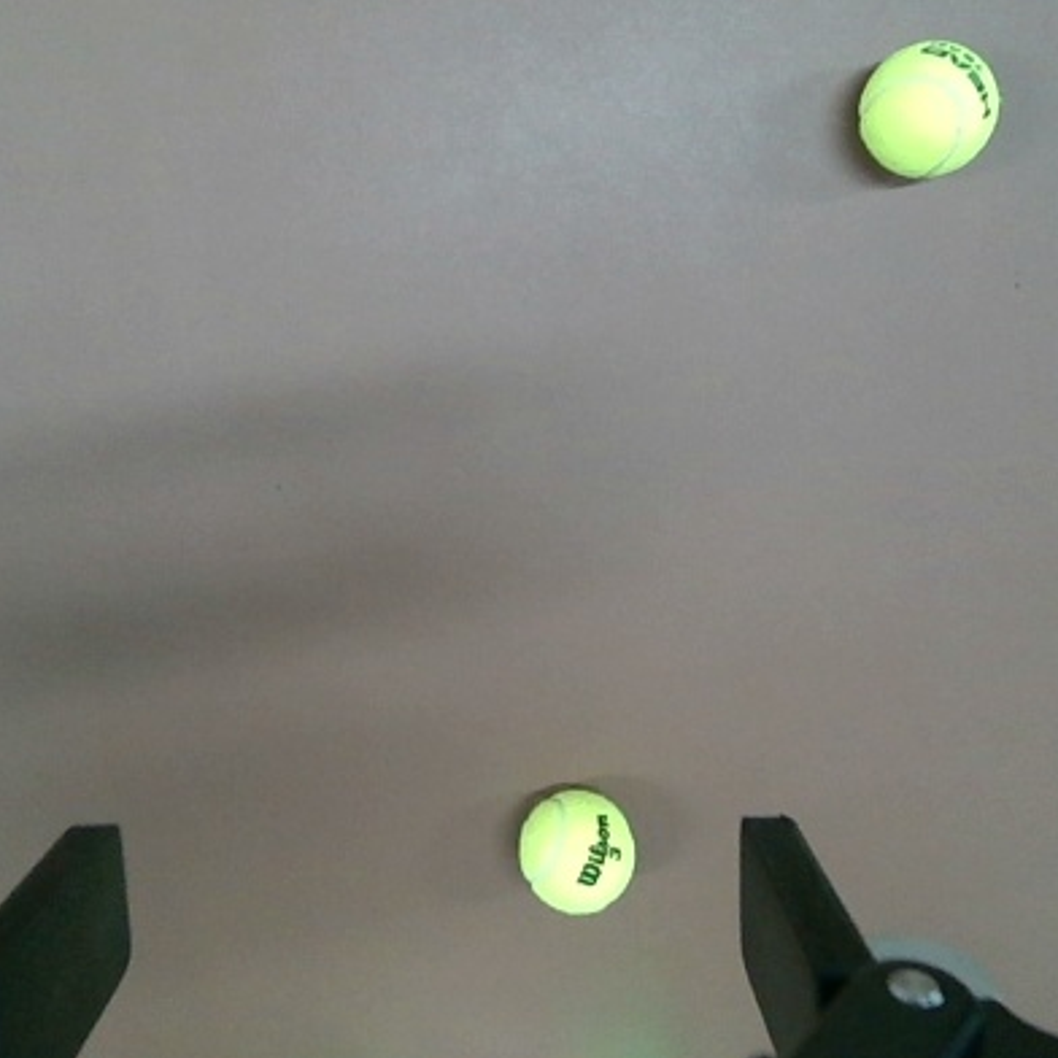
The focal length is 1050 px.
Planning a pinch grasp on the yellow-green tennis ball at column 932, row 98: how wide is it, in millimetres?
around 67 mm

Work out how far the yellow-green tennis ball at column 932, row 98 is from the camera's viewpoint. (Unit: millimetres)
around 510 mm

